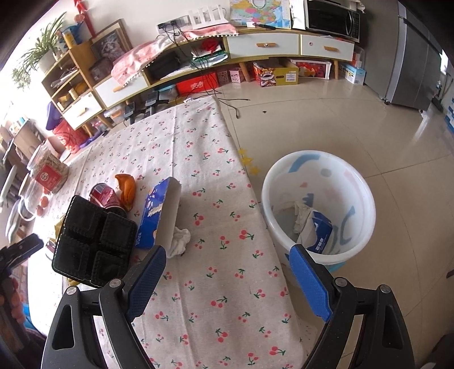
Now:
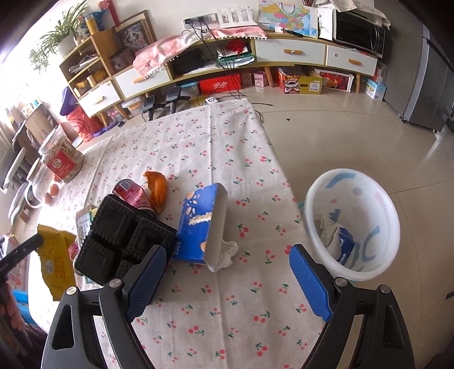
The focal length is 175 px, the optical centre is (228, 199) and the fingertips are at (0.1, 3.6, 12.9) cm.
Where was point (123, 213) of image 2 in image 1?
[93, 210]
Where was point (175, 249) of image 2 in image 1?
[137, 240]
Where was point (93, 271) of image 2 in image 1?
[71, 266]
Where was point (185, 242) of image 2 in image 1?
[144, 232]
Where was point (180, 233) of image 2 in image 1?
[141, 225]
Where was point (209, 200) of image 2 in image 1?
[162, 193]
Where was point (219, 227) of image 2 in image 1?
[172, 217]
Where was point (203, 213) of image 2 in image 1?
[157, 205]
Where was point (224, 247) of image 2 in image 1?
[179, 234]
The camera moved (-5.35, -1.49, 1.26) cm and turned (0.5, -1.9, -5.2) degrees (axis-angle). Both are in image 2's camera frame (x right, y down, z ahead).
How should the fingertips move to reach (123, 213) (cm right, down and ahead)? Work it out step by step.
Same point in image 1: (93, 210)
Lens distortion: too large to triangulate
Depth ≈ 17.3 cm
Right of the camera ≈ -11.9 cm
Down from the camera ≈ 1.6 cm
From the fingertips = (right, down, depth) − fingertips = (-11.9, 1.6, 17.3) − (0.1, 3.6, 12.9) = (-12.0, -2.0, 4.4) cm
Would closing now pinch that exact spot? no
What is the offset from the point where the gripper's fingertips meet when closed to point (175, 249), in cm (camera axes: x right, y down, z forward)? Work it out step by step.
Same point in image 1: (137, 240)
Lens distortion: too large to triangulate
Depth ≈ 19.3 cm
Right of the camera ≈ -6.2 cm
Down from the camera ≈ 5.8 cm
From the fingertips = (right, down, depth) − fingertips = (-6.2, 5.8, 19.3) − (0.1, 3.6, 12.9) = (-6.3, 2.2, 6.4) cm
Would closing now pinch that exact spot? no
